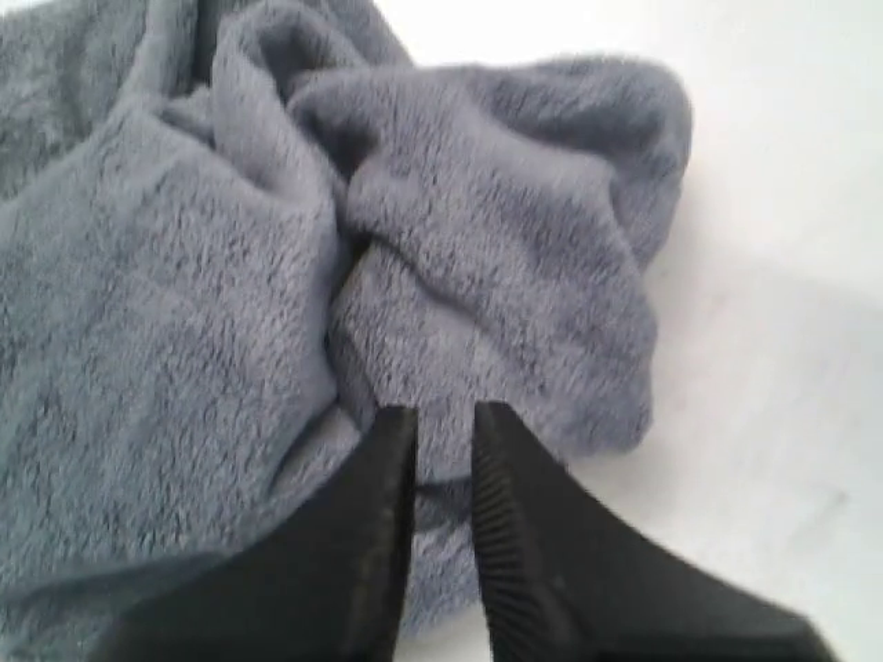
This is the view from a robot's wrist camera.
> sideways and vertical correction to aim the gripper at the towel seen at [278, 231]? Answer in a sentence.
To line the gripper up with the towel seen at [278, 231], it should move 4.7 cm left and 2.3 cm up.
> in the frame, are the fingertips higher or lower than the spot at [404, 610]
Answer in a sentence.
In the frame, the fingertips appear higher than the spot at [404, 610].
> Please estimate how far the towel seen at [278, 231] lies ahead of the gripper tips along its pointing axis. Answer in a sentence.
The towel seen at [278, 231] lies ahead of the gripper tips, along the gripper axis, by 8.4 cm.
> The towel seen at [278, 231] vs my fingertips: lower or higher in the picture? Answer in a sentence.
The towel seen at [278, 231] is higher in the picture.
